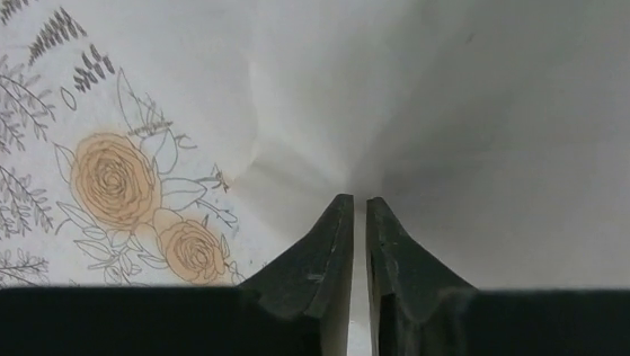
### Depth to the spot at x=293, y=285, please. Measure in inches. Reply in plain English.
From where the picture was taken, the spot at x=293, y=285 is about 3.3in away.

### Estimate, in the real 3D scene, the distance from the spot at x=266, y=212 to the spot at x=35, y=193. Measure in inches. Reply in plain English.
The vector from the spot at x=266, y=212 to the spot at x=35, y=193 has a length of 4.1in.

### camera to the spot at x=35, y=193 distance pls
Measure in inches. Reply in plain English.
The spot at x=35, y=193 is at a depth of 8.3in.

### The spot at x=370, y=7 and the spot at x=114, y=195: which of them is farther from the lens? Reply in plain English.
When the spot at x=370, y=7 and the spot at x=114, y=195 are compared by camera distance, the farther is the spot at x=114, y=195.

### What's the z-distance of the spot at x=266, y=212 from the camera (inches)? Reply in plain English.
In camera coordinates, the spot at x=266, y=212 has a depth of 6.9in.

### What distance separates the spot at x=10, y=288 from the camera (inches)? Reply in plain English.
Seen from the camera, the spot at x=10, y=288 lies at a depth of 1.5in.

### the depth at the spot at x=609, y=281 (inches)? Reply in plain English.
Along the camera's viewing axis, the spot at x=609, y=281 is 5.5in out.

